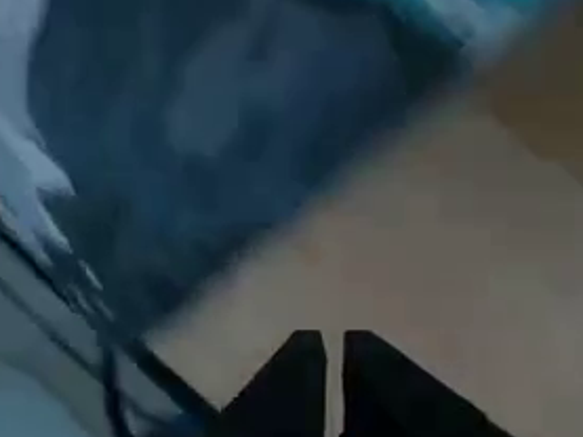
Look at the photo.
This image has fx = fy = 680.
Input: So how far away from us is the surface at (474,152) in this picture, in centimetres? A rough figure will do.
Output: Estimated at 12 cm.
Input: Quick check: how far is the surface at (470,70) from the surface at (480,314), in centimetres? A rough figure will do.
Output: About 5 cm.
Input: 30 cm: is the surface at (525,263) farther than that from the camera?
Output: No.
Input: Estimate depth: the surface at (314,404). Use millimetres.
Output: Around 76 mm.
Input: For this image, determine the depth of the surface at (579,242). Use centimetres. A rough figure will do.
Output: Estimated at 12 cm.
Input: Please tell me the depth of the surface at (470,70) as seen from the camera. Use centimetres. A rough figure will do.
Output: Its depth is about 11 cm.
